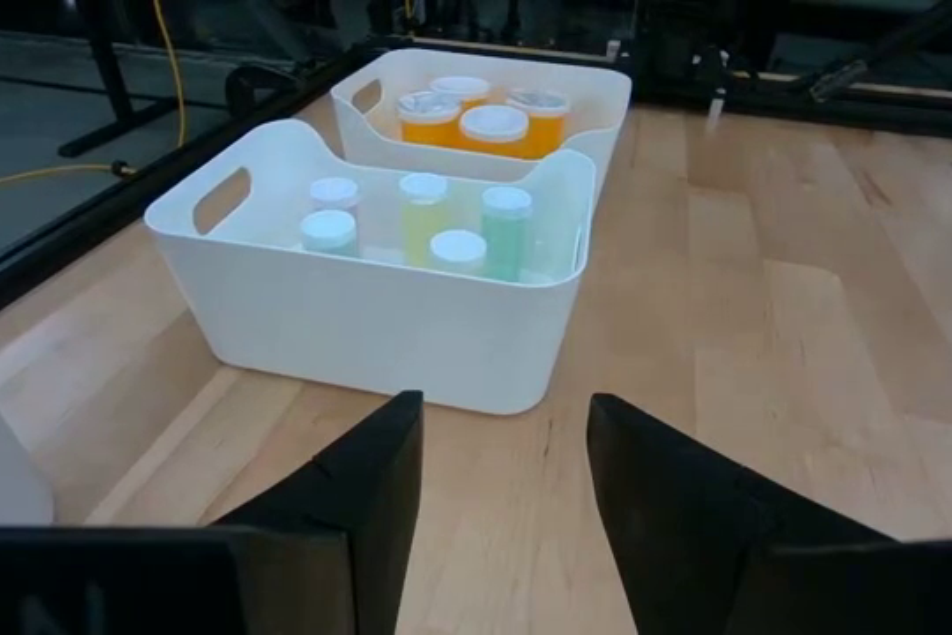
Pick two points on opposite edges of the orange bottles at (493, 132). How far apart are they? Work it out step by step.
Physical span ≈ 4.4 cm
Opposite edges: (461, 132), (528, 132)
Span in the image = 528 - 461 = 67 px
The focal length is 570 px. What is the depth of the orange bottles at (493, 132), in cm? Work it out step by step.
Distance from the camera = focal length · physical span / span in the image = 570 · 4.4 / 67 = 37.4 cm
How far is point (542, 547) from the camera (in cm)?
21.8
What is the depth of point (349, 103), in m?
0.38
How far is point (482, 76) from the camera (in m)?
0.47
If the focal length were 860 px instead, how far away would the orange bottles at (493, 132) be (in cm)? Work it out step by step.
Distance from the camera = focal length · physical span / span in the image = 860 · 4.4 / 67 = 56.5 cm
